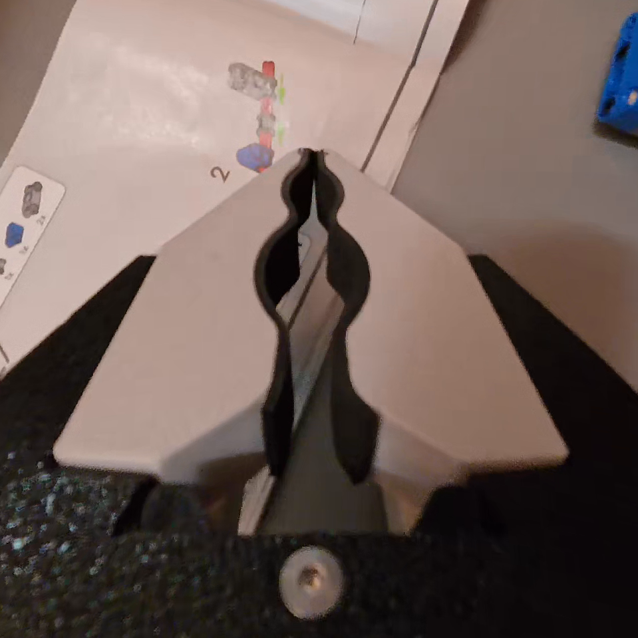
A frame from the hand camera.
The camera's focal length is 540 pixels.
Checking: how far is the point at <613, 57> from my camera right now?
132 mm
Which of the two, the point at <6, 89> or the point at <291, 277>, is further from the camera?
the point at <6, 89>
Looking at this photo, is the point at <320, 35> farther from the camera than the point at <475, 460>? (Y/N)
Y
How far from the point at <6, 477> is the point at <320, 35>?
132 mm
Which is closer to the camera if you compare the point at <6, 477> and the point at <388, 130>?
the point at <6, 477>
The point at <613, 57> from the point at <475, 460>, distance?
122 mm
